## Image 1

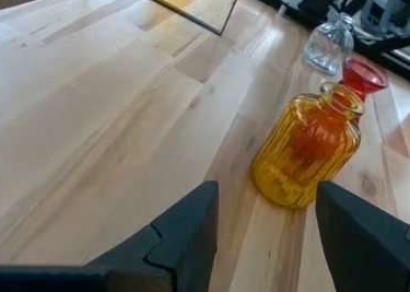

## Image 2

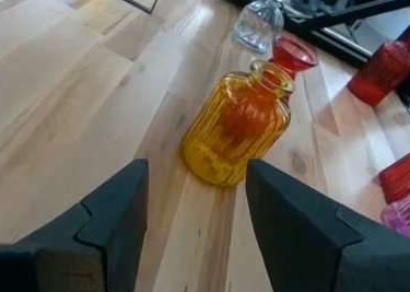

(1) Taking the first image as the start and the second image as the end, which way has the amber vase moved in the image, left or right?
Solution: left
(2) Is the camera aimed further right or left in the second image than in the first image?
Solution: right
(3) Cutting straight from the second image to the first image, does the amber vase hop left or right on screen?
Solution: right
